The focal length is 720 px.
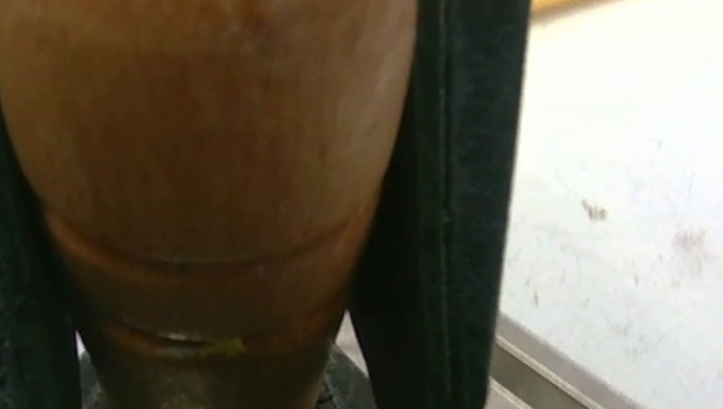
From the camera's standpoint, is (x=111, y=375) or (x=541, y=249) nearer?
(x=111, y=375)

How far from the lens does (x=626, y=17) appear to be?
16.37 inches

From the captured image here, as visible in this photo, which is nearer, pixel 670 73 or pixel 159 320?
pixel 159 320

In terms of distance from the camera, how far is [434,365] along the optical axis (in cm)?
6.3

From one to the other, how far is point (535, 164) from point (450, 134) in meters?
0.298

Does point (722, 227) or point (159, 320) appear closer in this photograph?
point (159, 320)

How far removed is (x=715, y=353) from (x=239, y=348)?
0.851ft

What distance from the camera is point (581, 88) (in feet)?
1.245

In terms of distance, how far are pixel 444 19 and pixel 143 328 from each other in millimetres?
34

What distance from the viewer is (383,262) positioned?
0.065 meters

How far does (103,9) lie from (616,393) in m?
0.263

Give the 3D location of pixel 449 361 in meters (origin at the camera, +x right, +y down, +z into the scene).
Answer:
(0.007, 0.014, 0.063)

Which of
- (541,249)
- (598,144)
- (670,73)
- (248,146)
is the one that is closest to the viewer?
(248,146)

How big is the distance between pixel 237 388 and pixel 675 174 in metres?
0.310

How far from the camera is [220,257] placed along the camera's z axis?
52 mm

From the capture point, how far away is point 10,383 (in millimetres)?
52

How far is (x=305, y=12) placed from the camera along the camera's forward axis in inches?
1.66

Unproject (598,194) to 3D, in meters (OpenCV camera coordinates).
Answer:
(0.099, -0.004, 0.332)

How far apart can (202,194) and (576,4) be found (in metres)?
0.413

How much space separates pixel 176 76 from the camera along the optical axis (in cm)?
4.1

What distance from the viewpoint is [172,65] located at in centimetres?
4.1

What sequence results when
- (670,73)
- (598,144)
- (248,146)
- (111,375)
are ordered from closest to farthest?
(248,146), (111,375), (598,144), (670,73)

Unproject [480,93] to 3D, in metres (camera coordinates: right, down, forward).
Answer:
(0.008, -0.008, 0.055)
